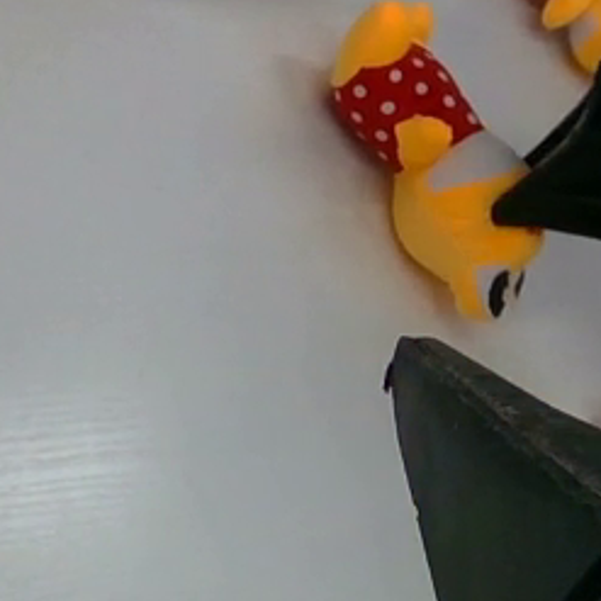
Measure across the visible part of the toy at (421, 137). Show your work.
True size ≈ 19.0 cm
Edge pixels: (353, 26), (517, 294)
Size in pixels = √((517 - 353)² + (294 - 26)²) = 314 px
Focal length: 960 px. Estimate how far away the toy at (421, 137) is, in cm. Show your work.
Depth = focal length × true size / size in pixels = 960 × 19.0 / 314 = 58.1 cm
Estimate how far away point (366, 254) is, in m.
0.58
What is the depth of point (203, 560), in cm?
43.7
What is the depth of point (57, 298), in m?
0.45
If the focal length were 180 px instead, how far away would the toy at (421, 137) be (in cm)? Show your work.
Depth = focal length × true size / size in pixels = 180 × 19.0 / 314 = 10.9 cm
